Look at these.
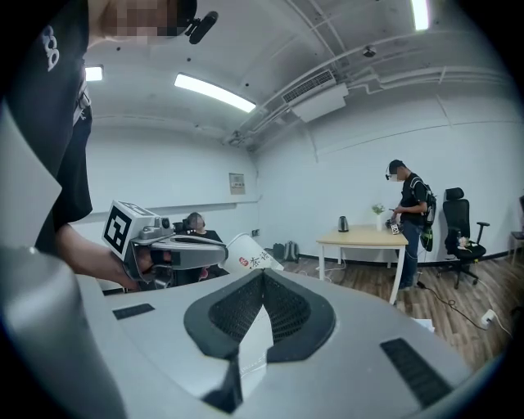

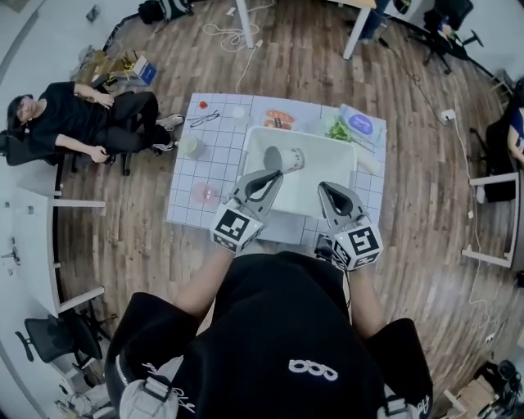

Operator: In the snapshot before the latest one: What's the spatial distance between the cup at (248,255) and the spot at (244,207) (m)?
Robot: 3.10 m
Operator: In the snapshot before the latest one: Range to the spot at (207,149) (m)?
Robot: 2.61 m
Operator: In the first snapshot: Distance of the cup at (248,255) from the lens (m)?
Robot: 0.18 m
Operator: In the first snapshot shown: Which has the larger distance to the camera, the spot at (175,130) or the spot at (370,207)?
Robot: The spot at (175,130)
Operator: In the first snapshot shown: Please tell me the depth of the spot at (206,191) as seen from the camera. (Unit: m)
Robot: 2.55 m
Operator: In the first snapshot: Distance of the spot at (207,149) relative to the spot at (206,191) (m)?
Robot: 1.01 m
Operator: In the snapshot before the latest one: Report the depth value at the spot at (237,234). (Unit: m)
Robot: 3.03 m
